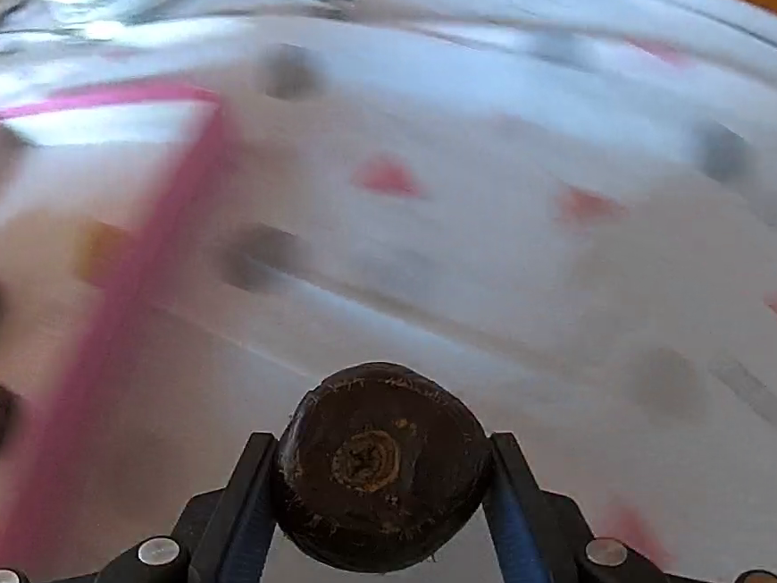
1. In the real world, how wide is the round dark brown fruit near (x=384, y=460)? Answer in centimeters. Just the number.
3.9
